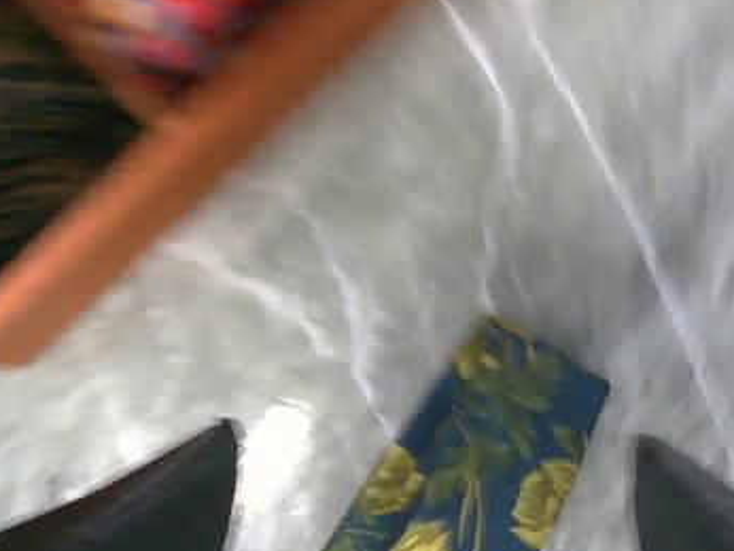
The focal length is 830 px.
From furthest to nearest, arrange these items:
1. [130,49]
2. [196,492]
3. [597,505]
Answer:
[597,505] → [130,49] → [196,492]

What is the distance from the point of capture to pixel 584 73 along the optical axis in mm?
287

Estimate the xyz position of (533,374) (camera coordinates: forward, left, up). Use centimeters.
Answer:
(23.7, -4.9, -2.9)

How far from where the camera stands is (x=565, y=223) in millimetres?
281

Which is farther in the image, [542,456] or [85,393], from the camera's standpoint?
[85,393]

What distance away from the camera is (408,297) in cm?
28.0

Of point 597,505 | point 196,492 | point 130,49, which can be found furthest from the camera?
point 597,505

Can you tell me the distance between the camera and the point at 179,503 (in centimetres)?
12.0

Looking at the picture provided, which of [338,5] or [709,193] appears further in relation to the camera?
[709,193]

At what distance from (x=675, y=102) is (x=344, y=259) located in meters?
0.127

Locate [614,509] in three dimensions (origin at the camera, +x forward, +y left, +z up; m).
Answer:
(0.268, -0.083, -0.079)

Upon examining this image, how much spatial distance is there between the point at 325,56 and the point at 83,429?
14.3 centimetres

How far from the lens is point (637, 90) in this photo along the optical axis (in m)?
0.285

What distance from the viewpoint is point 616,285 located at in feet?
0.910

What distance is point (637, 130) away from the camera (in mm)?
284

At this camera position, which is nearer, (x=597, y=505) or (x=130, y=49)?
(x=130, y=49)

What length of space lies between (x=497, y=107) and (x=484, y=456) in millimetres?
124

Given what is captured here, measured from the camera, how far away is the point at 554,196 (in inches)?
11.11

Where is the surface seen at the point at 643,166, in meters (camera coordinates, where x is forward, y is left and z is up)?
(0.282, -0.096, 0.038)

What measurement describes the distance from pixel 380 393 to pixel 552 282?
69 millimetres

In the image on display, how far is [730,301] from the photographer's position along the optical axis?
0.275 metres

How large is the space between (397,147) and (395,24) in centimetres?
4.1

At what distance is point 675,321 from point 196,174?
0.164m
